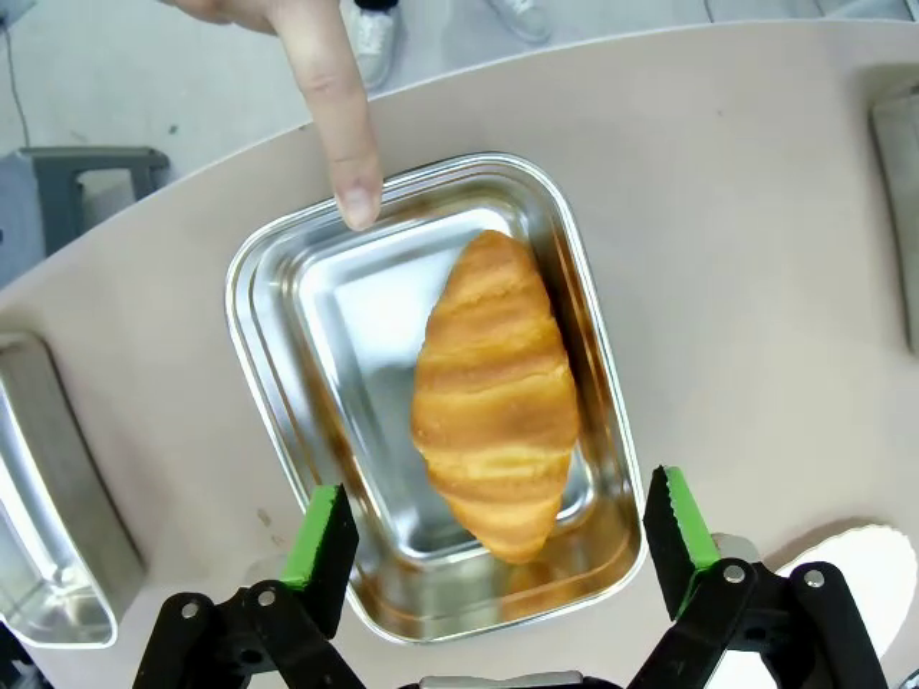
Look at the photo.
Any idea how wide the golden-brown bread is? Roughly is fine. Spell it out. seven centimetres
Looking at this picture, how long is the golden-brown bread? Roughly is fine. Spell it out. twelve centimetres
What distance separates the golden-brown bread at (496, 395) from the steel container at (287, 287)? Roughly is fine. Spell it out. ten centimetres
